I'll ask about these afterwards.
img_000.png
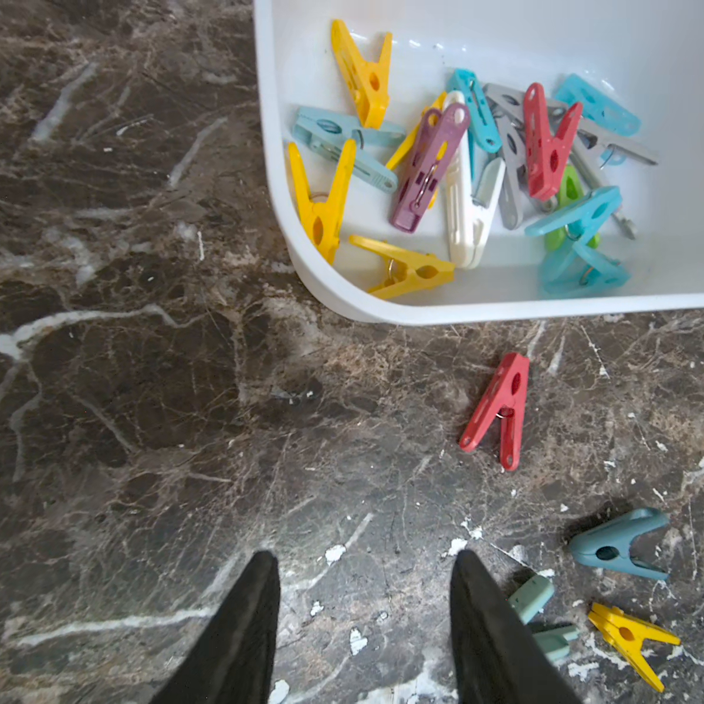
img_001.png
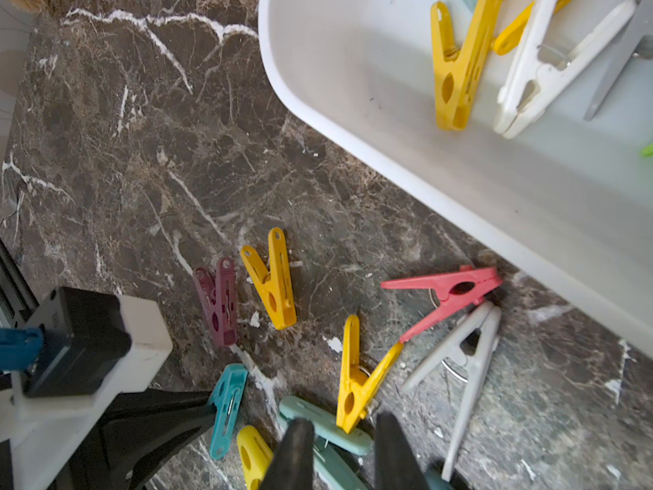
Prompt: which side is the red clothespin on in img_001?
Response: left

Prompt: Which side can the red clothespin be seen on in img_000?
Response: right

